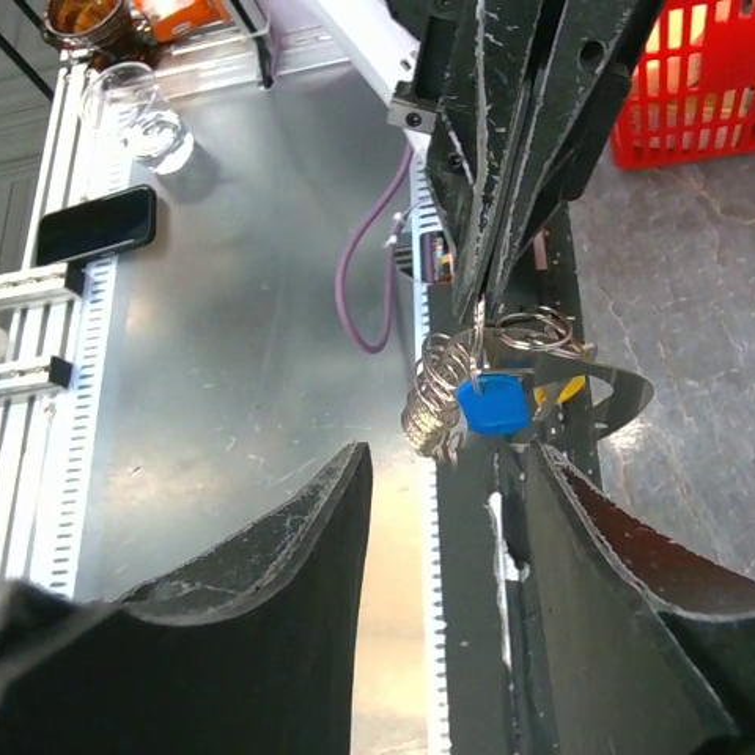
Distance of the blue key located at x=494, y=408 from the gripper fingertips? I need it in meters. Tell me briefly. The blue key located at x=494, y=408 sits 0.060m from the gripper's fingertips.
